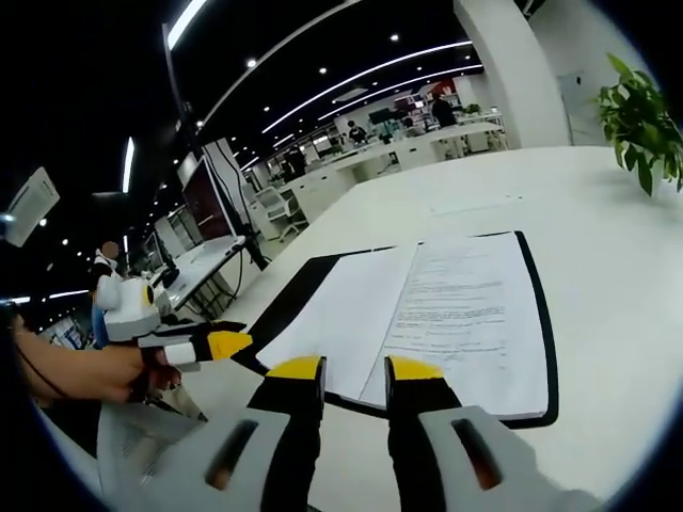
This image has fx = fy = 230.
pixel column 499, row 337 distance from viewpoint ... 18.2 centimetres.
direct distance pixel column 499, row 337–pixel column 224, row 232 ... 62.3 centimetres.
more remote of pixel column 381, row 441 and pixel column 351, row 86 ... Pixel column 351, row 86.
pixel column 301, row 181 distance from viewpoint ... 280.2 centimetres.
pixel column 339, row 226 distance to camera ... 69.1 centimetres.
